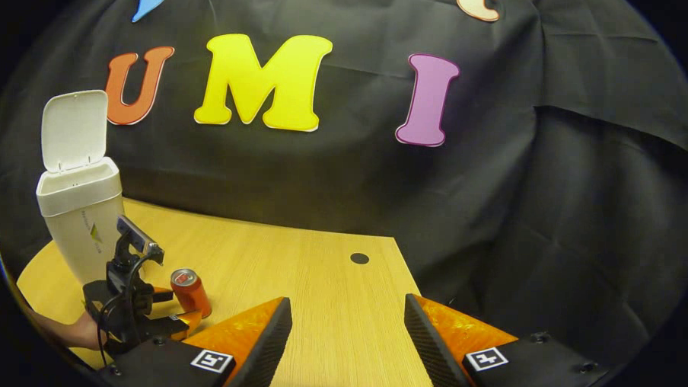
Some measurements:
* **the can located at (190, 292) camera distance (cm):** 32.3
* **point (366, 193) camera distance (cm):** 72.7
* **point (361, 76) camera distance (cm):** 58.2
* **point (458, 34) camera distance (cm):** 54.2
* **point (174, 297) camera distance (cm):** 37.1
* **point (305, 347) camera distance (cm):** 36.4
